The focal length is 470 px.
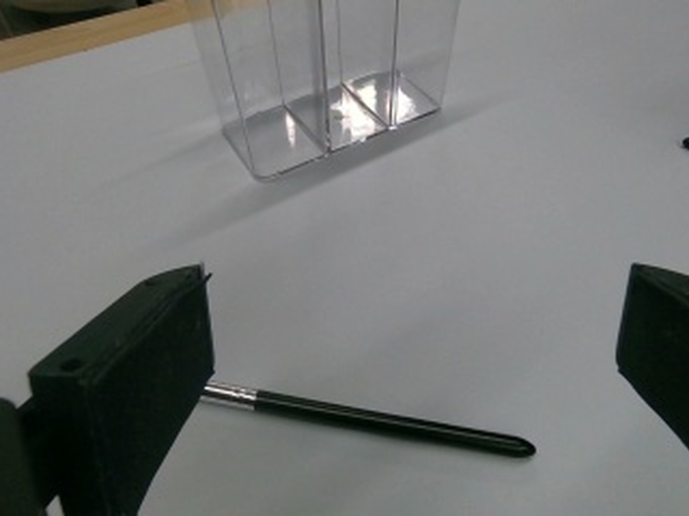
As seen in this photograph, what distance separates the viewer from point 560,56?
0.33 meters

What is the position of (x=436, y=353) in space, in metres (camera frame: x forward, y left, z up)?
(0.190, -0.038, -0.039)

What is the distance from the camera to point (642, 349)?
3.41 inches

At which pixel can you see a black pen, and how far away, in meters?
[373,416], 0.173 meters

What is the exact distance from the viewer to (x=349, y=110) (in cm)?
25.0

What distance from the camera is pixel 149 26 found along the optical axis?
402mm

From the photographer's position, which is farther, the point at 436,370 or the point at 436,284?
the point at 436,284

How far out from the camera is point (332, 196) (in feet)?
0.81

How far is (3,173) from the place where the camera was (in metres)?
0.27

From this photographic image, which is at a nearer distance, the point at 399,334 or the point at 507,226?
the point at 399,334

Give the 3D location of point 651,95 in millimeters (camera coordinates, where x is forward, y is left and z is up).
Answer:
(297, -203, 107)

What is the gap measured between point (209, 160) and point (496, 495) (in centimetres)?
21.8

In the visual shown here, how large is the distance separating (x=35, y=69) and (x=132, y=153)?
0.422 feet

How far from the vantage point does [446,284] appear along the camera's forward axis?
0.21m

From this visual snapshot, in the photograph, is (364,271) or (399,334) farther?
(364,271)

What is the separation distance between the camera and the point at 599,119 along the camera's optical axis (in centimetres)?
28.3

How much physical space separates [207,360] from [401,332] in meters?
0.12

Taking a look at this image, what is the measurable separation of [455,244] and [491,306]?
0.123 ft
